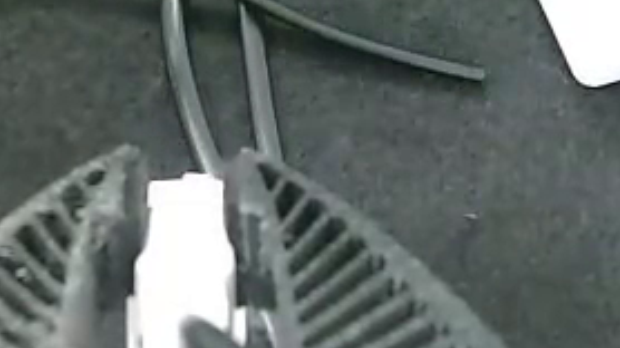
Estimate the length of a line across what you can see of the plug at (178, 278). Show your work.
True size ≈ 1.1 cm
Edges: (135, 271), (230, 288)
Size in pixels = sqrt((230 - 135)^2 + (288 - 271)^2) = 97 px
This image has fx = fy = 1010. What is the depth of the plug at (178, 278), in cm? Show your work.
Depth = focal length * true size / size in pixels = 1010 * 1.1 / 97 = 11.5 cm
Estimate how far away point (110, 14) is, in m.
0.207
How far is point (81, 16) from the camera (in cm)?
20.7
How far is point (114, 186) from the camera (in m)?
0.123
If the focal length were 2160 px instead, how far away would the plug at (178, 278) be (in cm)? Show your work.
Depth = focal length * true size / size in pixels = 2160 * 1.1 / 97 = 24.5 cm
